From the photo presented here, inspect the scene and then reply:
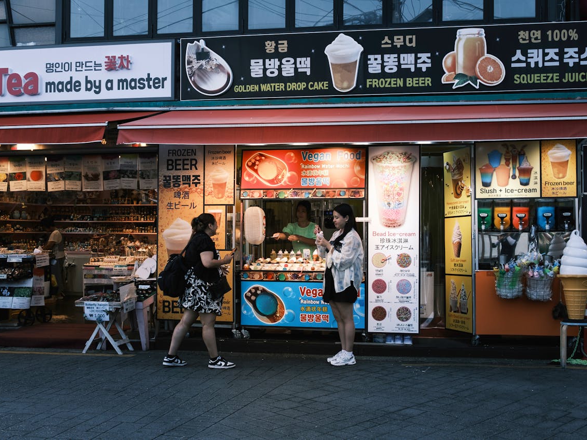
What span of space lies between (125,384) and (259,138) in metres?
3.39

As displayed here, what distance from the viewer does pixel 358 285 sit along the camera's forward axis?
23.1 feet

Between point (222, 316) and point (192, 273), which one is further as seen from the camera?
point (222, 316)

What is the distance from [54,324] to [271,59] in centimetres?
561

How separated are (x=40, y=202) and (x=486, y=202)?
32.8 ft

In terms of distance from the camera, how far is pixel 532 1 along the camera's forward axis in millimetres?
8230

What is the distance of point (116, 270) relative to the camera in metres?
9.95

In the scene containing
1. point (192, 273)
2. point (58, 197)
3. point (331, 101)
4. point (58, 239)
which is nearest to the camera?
point (192, 273)

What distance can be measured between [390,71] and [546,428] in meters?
5.14

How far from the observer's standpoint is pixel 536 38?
7.92 meters

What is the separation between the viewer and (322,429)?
15.9ft

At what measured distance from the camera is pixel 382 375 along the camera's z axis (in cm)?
669

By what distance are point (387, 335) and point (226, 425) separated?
3815mm

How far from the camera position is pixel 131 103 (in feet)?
28.6

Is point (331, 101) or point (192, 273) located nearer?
point (192, 273)

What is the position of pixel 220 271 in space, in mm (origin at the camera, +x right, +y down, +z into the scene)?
(-904, 630, 6976)

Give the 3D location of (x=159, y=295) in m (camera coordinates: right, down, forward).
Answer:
(-2.03, 1.14, 8.55)

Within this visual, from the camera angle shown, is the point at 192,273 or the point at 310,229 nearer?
the point at 192,273

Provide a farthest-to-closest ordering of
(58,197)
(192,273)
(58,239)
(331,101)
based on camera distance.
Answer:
(58,197), (58,239), (331,101), (192,273)

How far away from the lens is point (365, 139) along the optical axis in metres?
7.18

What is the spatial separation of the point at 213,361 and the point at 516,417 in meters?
3.48

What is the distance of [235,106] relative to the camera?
8399 mm

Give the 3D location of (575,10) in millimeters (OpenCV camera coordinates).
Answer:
(4031, -3001, 8179)
